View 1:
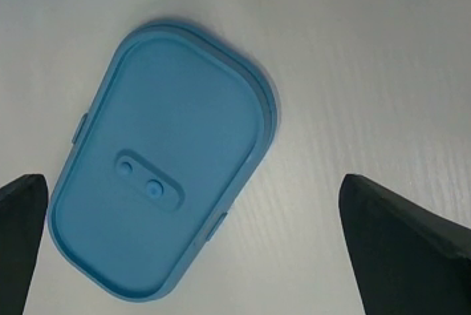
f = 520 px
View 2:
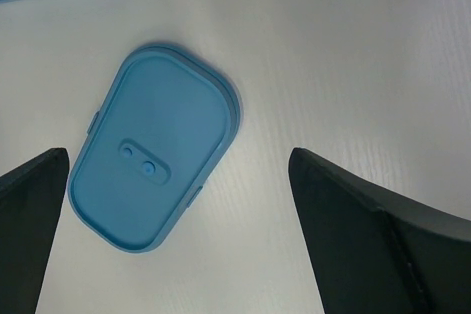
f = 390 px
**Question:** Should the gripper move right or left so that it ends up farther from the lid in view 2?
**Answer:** right

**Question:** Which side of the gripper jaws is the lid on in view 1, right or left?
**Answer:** left

